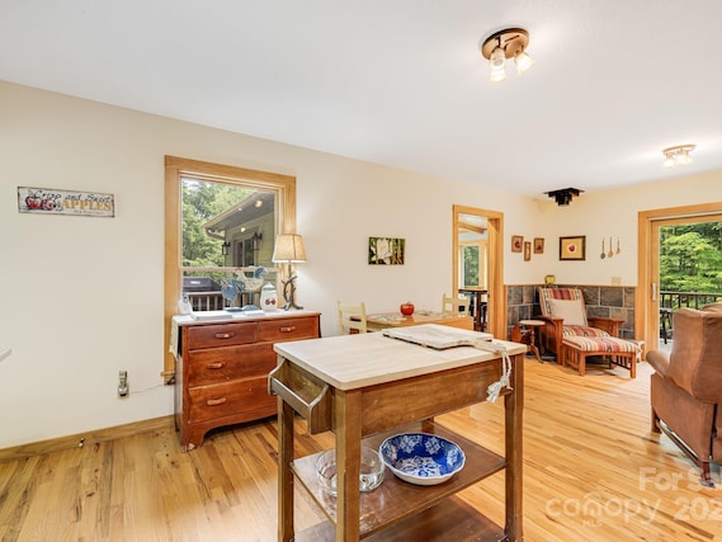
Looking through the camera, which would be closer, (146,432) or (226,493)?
(226,493)

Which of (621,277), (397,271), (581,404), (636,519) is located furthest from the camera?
(621,277)

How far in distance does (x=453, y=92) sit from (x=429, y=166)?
5.67 ft

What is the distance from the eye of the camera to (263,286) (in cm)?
294

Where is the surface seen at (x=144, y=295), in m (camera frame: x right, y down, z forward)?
(-1.63, 0.18, 2.57)

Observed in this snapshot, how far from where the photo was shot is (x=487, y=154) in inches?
137

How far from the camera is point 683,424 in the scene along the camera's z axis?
2.07 metres

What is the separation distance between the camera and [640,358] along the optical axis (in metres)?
4.58

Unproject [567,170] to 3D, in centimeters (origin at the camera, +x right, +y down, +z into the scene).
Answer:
(244, -118, 400)

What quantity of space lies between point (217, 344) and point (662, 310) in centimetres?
687

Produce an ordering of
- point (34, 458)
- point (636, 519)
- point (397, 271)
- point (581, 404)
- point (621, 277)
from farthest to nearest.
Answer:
point (621, 277)
point (397, 271)
point (581, 404)
point (34, 458)
point (636, 519)

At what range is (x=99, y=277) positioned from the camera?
243 cm

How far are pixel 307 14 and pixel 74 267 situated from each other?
86.9 inches

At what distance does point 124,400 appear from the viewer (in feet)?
8.23

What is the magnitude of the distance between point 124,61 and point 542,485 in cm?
338

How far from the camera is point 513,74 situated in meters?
2.05

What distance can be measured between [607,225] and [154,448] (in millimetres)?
5931

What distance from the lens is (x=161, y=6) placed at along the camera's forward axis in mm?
1555

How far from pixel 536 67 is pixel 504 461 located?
208cm

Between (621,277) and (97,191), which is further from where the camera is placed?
(621,277)

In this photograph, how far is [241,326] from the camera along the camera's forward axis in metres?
2.52

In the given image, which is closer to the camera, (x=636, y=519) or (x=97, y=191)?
(x=636, y=519)

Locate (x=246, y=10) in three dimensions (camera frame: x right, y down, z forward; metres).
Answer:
(-0.52, -1.19, 1.57)
